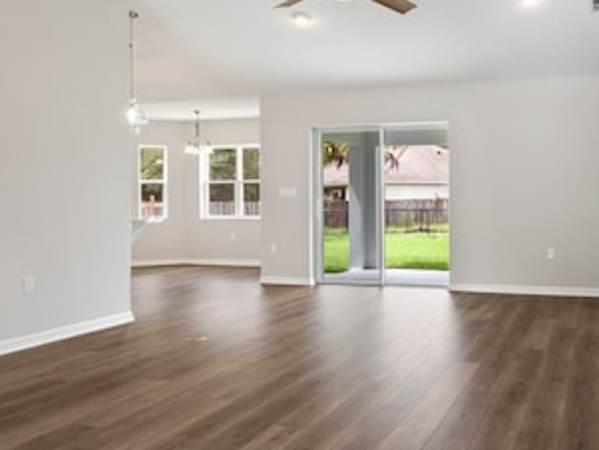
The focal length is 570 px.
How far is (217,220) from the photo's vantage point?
10564mm

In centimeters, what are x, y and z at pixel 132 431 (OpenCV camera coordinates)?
(-74, 97, 297)

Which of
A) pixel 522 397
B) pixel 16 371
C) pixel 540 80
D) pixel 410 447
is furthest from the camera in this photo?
pixel 540 80

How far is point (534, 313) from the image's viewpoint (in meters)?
5.27

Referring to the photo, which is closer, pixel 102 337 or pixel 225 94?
pixel 102 337

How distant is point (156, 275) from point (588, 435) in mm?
7859

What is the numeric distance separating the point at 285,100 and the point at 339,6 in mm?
2576

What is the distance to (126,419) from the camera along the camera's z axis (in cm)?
315

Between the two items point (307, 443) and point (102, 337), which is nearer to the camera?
point (307, 443)

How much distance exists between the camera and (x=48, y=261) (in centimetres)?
510

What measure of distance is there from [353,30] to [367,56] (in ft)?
1.88

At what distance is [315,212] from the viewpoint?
7816 mm

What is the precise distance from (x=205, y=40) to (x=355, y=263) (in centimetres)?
359

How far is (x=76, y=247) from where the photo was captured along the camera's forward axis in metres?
5.31

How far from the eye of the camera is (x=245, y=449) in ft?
8.58

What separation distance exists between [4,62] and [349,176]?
14.4ft

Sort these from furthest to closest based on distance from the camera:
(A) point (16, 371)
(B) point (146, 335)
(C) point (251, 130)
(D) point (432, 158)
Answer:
(C) point (251, 130) > (D) point (432, 158) > (B) point (146, 335) > (A) point (16, 371)

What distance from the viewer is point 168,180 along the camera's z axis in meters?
10.8

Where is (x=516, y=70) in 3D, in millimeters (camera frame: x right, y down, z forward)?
(2476, -1767, 6130)

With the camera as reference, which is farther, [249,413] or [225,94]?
[225,94]

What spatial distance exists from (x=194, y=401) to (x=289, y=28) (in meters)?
4.05

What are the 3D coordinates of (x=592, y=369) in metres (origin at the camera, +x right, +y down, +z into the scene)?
(1.88, 0.94, 3.39)

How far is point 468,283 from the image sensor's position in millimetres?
6740
